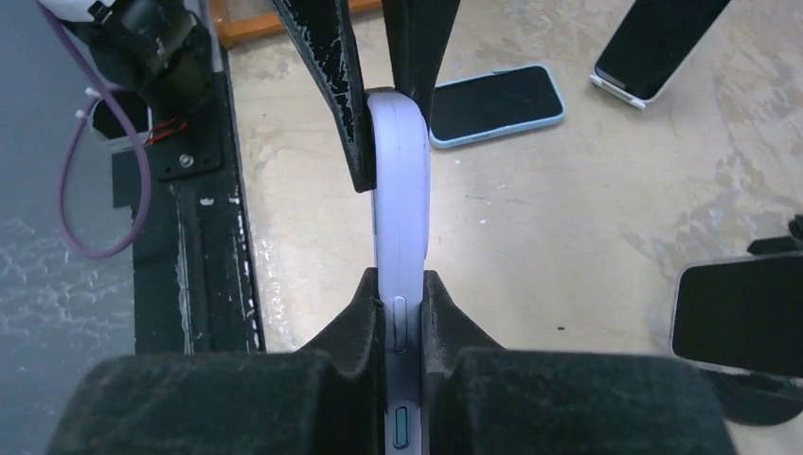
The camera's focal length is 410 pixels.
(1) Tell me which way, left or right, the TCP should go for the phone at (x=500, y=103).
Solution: right
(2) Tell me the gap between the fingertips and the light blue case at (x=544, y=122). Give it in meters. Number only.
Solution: 0.355
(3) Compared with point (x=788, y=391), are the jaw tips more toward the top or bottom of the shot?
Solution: top
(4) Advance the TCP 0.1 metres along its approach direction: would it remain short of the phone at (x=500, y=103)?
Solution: yes
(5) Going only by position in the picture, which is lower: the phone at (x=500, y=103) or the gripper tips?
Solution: the gripper tips
